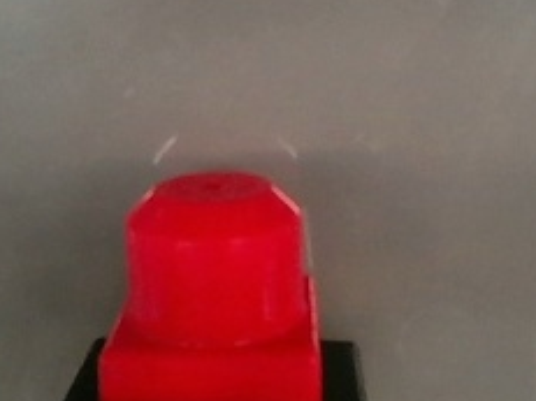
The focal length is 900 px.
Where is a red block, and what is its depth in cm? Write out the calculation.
Position in the image: (212, 369)
Edge pixels: (100, 382), (319, 382)
Span in pixels = 319 - 100 = 219 px
True span ~ 3.0 cm
Distance = focal length * true span / span in pixels = 900 * 3.0 / 219 = 12.3 cm
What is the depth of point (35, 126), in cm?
15.0
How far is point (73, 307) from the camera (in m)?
0.157
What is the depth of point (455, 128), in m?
0.150
